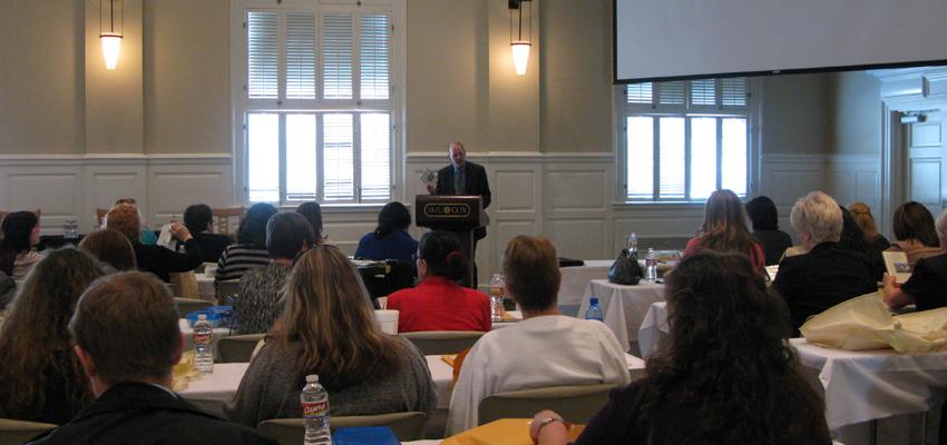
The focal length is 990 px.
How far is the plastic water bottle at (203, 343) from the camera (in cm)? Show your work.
Endpoints: (202, 313), (204, 374)
Real size ≈ 22.4 cm
Size in the image = √((204 - 202)² + (374 - 313)²) = 61 px
Depth = focal length · real size / size in the image = 990 · 22.4 / 61 = 363.5 cm
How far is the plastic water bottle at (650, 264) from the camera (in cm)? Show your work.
Endpoints: (652, 247), (650, 281)
Real size ≈ 23.0 cm
Size in the image = √((652 - 650)² + (281 - 247)²) = 34 px
Depth = focal length · real size / size in the image = 990 · 23.0 / 34 = 669.7 cm
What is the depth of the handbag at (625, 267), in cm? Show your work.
Endpoints: (625, 248), (625, 285)
Real size ≈ 23.9 cm
Size in the image = 285 - 248 = 37 px
Depth = focal length · real size / size in the image = 990 · 23.9 / 37 = 639.5 cm
